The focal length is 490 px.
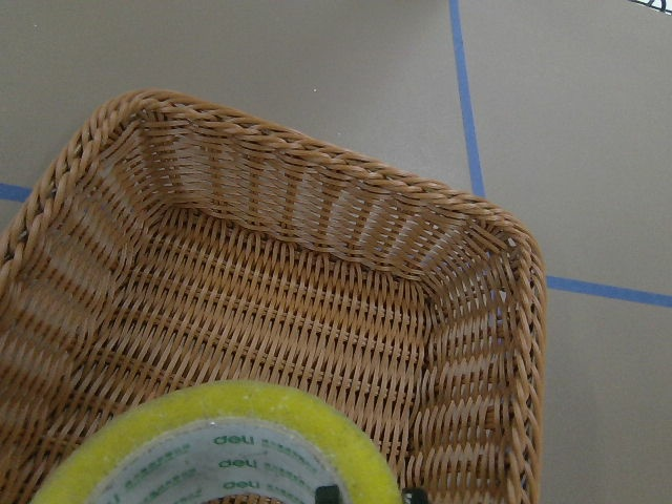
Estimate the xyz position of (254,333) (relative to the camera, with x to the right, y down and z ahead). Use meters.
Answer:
(-0.045, 0.044, 0.268)

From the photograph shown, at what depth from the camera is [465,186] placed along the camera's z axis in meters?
0.370

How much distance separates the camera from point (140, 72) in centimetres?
34.2

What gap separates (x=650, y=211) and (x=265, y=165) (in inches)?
13.22

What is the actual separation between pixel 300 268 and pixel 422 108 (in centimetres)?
18.8

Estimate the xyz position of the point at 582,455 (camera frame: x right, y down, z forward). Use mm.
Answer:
(148, 121, 293)

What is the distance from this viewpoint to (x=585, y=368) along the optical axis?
32.2 centimetres

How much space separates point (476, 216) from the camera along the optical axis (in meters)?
0.270

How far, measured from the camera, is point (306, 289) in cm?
28.7

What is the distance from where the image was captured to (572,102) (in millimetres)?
452

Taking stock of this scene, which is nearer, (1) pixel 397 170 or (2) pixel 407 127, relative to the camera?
(1) pixel 397 170

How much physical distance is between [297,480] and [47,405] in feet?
0.442

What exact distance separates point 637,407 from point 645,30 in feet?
1.472

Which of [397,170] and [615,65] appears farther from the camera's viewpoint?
[615,65]

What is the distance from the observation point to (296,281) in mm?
290

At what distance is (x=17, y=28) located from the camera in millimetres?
333

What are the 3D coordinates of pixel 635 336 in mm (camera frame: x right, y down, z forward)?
(212, 58, 344)

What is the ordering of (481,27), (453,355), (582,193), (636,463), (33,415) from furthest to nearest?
(481,27) → (582,193) → (636,463) → (453,355) → (33,415)

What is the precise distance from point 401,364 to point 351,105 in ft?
0.678

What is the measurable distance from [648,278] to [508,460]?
0.786ft

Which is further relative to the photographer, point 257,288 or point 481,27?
point 481,27

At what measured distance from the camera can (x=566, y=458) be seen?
28.9 centimetres

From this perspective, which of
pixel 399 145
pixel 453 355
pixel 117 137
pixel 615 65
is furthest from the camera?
pixel 615 65
